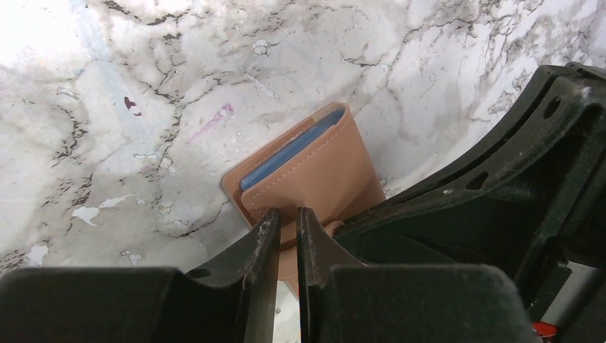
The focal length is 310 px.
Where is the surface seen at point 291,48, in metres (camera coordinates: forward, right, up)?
(0.150, -0.007, 0.062)

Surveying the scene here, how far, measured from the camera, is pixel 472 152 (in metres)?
0.136

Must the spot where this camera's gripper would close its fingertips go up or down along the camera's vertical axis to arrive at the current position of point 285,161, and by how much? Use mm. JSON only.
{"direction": "up", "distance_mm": 26}

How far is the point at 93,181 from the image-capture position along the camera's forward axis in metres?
0.118

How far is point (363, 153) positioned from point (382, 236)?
49 mm

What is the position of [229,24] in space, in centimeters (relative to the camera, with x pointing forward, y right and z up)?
(13.1, -3.3, 6.4)

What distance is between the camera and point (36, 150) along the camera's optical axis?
0.107 meters

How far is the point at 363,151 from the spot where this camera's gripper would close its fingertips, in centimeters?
5.5

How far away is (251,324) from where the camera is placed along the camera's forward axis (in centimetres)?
6.6

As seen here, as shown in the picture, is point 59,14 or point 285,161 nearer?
point 59,14

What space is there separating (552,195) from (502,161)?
0.018 meters

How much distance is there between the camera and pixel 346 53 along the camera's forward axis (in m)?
0.168

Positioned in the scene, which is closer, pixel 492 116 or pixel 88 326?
pixel 88 326

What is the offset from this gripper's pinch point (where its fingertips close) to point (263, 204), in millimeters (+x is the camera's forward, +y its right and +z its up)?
(-2, -13, 5)

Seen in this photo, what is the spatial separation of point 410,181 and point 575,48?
0.910ft

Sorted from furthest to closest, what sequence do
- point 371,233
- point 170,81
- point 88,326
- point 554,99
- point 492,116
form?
point 492,116 > point 371,233 > point 170,81 > point 554,99 > point 88,326

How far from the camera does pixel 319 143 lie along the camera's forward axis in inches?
5.93

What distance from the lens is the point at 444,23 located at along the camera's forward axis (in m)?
0.206

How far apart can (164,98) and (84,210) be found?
2.11 inches

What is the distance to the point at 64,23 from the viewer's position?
0.102 meters

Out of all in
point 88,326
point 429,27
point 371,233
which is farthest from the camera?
point 429,27

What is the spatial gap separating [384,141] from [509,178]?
0.342 feet

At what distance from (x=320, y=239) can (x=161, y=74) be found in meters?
0.090

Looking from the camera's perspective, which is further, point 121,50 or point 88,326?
point 121,50

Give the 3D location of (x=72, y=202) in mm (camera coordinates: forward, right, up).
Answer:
(116, -88, -10)

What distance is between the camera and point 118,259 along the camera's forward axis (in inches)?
5.12

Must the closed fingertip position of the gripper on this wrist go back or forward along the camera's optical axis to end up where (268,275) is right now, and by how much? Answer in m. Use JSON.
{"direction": "back", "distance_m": 0.053}
